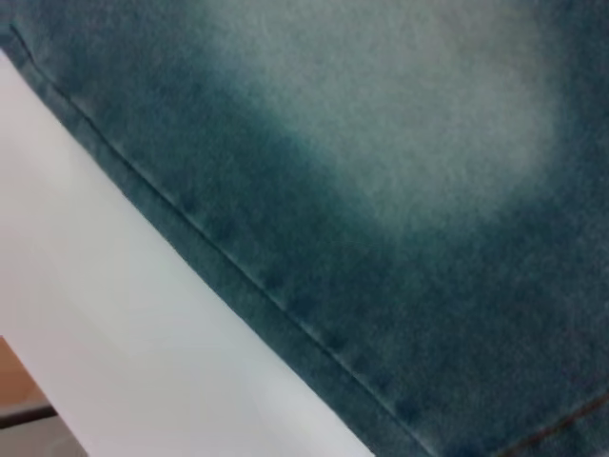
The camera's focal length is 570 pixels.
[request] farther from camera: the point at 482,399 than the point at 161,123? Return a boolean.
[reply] False
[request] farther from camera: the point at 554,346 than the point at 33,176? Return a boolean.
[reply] False
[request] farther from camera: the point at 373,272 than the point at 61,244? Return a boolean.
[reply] False
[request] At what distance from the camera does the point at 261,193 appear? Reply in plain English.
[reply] In camera coordinates, the point at 261,193 has a depth of 233 mm.
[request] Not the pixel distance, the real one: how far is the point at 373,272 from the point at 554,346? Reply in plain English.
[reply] Taking depth into account, the point at 373,272 and the point at 554,346 are 64 mm apart.
